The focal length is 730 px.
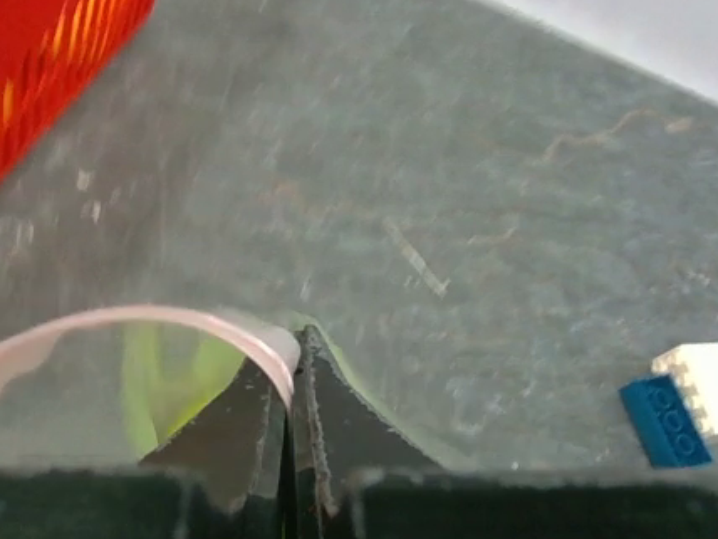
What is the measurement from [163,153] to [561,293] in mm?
307

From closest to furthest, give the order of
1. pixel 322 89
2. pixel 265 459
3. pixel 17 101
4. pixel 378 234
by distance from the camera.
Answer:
pixel 265 459, pixel 17 101, pixel 378 234, pixel 322 89

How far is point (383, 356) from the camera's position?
474 mm

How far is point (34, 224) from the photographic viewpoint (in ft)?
1.415

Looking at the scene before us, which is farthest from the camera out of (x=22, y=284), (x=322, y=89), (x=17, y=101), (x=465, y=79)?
(x=465, y=79)

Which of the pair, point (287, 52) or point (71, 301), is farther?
point (287, 52)

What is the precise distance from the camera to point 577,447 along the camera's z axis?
49.4 centimetres

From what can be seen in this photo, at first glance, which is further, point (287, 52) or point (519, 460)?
point (287, 52)

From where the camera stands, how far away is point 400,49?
2.040 feet

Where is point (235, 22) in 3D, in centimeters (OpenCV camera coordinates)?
(-9.9, -19.7, 57.0)

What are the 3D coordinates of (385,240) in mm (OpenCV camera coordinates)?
(18, -21, 519)

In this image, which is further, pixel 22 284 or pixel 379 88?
pixel 379 88

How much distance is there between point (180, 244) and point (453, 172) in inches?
8.99

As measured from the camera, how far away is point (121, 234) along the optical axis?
0.449 meters

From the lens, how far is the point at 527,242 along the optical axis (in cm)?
56.5

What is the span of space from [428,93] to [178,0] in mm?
216

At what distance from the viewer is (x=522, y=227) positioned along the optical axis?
0.571m

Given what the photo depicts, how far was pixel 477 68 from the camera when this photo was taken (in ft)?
2.111

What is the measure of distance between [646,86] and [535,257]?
271mm

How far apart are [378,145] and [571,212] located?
0.167 m

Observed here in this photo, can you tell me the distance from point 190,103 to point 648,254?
382 mm

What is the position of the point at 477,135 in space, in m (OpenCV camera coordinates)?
(0.096, -0.110, 0.603)

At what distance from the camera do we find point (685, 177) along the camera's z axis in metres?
0.671
